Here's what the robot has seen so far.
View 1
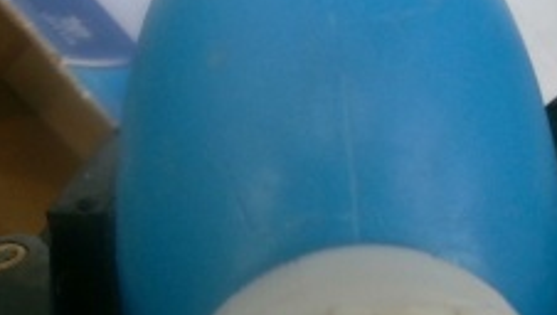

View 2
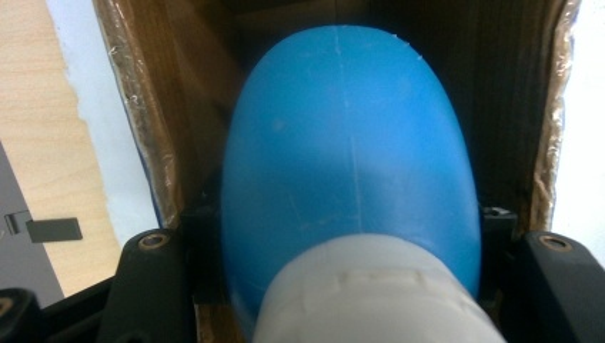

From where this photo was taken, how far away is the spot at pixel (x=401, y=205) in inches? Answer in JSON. {"estimate_in": 2.6}
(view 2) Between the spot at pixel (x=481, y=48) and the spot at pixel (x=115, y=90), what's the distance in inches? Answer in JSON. {"estimate_in": 9.5}
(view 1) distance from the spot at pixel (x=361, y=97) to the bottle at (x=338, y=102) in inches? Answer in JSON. {"estimate_in": 0.1}
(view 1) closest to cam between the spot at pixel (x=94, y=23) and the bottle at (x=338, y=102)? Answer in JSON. {"estimate": "bottle at (x=338, y=102)"}
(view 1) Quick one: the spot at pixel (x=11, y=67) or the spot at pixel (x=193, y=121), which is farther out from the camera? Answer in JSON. {"estimate": "spot at pixel (x=11, y=67)"}
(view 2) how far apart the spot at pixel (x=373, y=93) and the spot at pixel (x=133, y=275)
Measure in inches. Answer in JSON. {"estimate_in": 2.5}
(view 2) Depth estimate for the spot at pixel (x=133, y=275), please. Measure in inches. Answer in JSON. {"estimate_in": 2.4}
